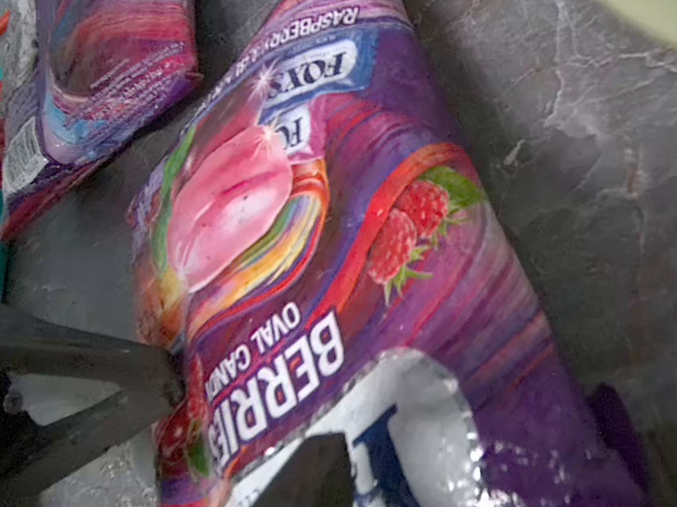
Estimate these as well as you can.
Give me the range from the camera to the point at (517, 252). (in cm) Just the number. 13.1
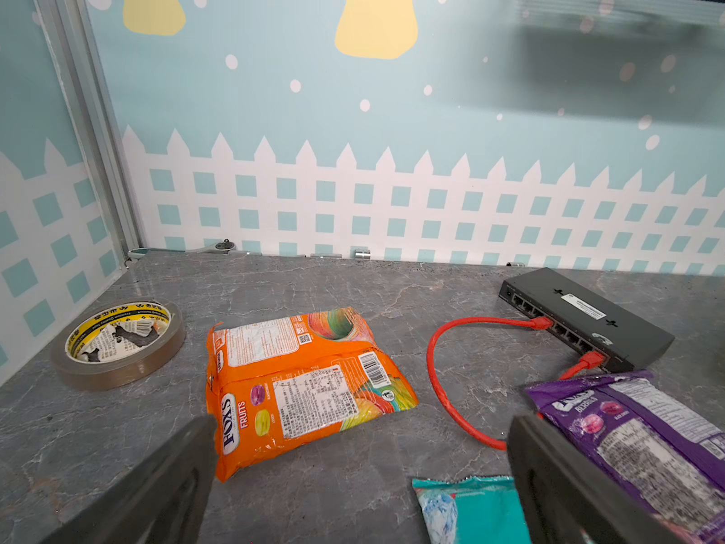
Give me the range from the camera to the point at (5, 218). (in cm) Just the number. 30.2
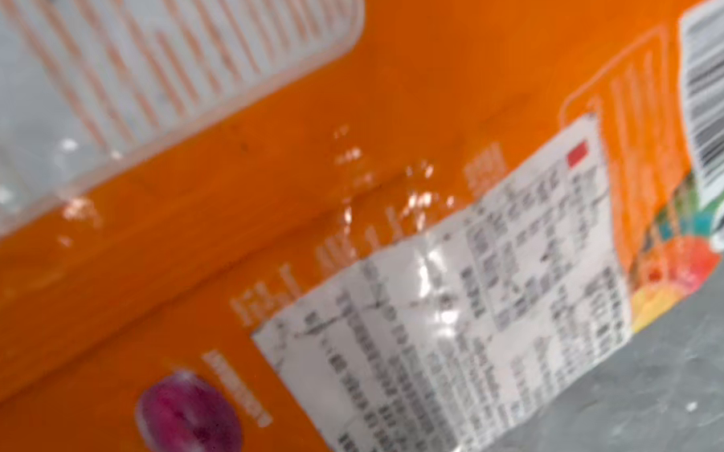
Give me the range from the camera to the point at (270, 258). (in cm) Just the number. 6.8
